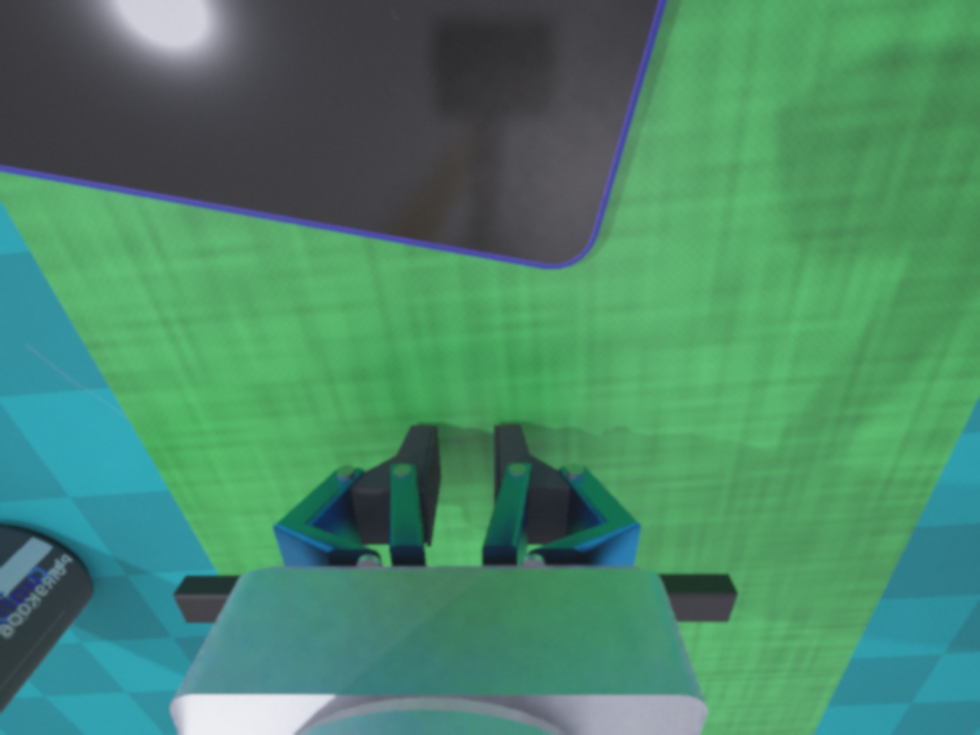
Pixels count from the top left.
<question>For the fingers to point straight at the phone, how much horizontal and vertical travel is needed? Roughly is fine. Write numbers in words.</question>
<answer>left: two centimetres, up: ten centimetres</answer>
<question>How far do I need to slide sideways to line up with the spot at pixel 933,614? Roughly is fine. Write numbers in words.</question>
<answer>right: nineteen centimetres</answer>
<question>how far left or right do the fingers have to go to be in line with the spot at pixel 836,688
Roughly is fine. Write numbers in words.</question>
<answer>right: seventeen centimetres</answer>
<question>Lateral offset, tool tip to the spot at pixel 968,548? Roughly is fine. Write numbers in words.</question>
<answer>right: nineteen centimetres</answer>
